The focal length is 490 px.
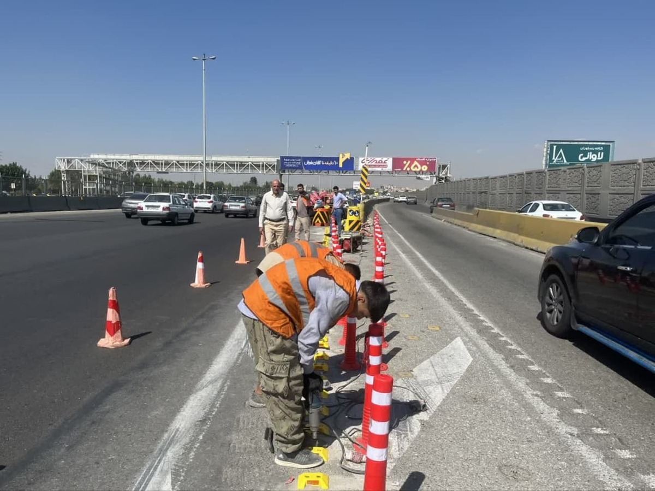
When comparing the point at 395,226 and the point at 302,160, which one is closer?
the point at 395,226

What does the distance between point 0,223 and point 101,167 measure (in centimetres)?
6203

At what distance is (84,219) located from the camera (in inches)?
1043

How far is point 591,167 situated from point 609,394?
18996 mm

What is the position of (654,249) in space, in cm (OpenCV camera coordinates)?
(293, 4, 439)

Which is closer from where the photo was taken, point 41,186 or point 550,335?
point 550,335

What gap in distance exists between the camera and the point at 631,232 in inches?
199

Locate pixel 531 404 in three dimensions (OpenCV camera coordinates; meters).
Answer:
(1.73, 1.35, 4.15)

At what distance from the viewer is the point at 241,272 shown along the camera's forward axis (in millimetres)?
10984

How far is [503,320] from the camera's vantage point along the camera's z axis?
6.93 metres

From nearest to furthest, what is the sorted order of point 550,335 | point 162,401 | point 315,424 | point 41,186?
point 315,424
point 162,401
point 550,335
point 41,186

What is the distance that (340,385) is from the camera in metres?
4.57

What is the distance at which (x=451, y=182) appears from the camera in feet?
173

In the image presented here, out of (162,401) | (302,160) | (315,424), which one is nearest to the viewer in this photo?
(315,424)

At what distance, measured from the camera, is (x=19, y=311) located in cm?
689

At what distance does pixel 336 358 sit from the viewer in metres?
5.37

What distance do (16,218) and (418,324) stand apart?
84.7ft

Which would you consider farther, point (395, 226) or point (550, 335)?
point (395, 226)

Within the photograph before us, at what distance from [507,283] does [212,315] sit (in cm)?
600

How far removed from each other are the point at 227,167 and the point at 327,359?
74.8m

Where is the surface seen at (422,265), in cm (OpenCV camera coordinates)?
(238, 51, 1226)

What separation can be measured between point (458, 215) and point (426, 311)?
22.9 metres

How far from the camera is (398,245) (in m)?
17.2
